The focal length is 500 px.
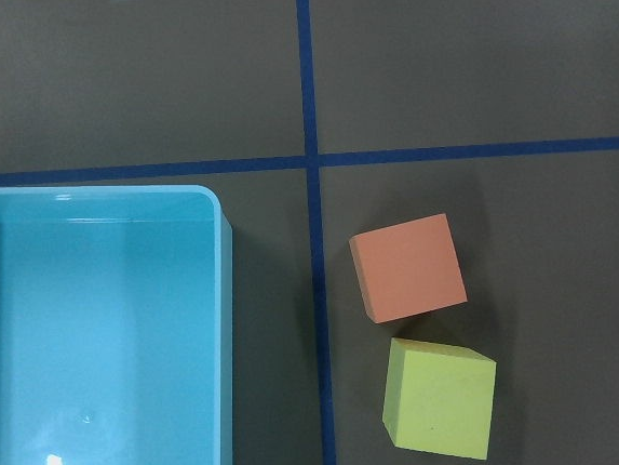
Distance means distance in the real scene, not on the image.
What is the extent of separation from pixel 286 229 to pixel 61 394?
8.61 inches

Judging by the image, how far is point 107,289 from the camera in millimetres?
391

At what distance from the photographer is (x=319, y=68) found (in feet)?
1.324

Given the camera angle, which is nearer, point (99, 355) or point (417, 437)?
point (417, 437)

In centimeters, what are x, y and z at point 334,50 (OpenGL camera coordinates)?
(2.0, 14.5, -40.4)

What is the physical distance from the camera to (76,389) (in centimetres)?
38.6

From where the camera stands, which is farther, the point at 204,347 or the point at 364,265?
the point at 204,347

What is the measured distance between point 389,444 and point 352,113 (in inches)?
10.28

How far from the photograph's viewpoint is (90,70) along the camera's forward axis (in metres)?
0.404

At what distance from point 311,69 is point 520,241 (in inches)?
8.39

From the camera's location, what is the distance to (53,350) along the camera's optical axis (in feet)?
1.273

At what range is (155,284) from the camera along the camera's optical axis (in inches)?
15.42

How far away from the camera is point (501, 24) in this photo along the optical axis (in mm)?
405

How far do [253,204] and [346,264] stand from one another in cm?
8.7

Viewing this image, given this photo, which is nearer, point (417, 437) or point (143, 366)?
point (417, 437)

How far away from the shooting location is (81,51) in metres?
0.405

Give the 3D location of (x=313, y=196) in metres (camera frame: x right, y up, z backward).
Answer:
(0.003, 0.029, -0.398)

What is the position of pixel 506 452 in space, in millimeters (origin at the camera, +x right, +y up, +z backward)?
(152, -170, -385)

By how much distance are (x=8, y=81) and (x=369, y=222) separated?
31.4 cm

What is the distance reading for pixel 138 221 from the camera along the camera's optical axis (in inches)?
15.48

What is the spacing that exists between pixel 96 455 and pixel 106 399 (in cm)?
4.4
